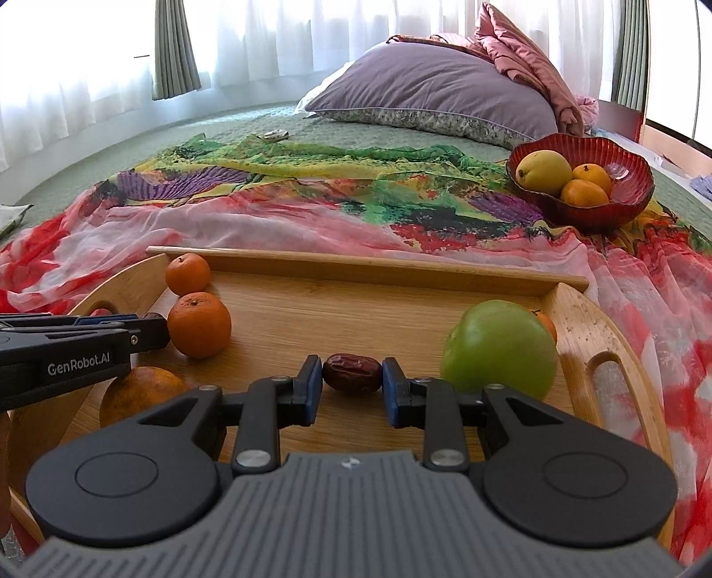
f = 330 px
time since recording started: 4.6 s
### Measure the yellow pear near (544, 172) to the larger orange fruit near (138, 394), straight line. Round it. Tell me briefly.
Best guess: 44 centimeters.

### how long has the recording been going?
it's been going for 4.6 s.

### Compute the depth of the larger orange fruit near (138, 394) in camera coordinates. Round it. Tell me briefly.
Roughly 11 centimeters from the viewpoint.

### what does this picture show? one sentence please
a gripper holds a small dark wrinkled fruit above a wooden tray of fruit set on a colorful cloth.

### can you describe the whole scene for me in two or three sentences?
a black gripper is holding a wrinkled dark brown fruit over a wooden tray that has some orange fruits and a green fruit on it. the tray sits on a colorful, sheer patterned cloth, with a red bowl of fruit behind it. further back there's a purple-grey pillow, a folded pink quilt and some curtains.

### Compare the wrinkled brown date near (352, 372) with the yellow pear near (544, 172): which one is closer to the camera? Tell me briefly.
It's the wrinkled brown date.

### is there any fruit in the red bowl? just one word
yes

